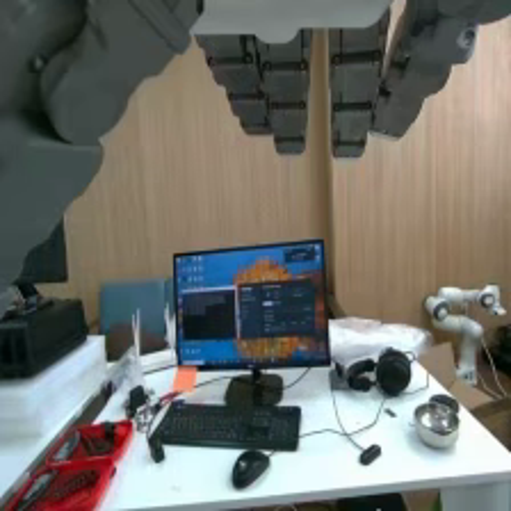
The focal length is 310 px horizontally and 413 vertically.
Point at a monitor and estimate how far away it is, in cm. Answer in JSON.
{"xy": [254, 309], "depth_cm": 109.3}
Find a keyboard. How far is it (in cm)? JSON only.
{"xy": [268, 427], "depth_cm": 91.7}
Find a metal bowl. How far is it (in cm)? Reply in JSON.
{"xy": [436, 425], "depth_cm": 80.4}
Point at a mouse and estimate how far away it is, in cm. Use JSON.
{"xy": [252, 466], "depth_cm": 76.6}
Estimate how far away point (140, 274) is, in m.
2.788
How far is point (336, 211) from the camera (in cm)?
253.6
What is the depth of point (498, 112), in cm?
257.3
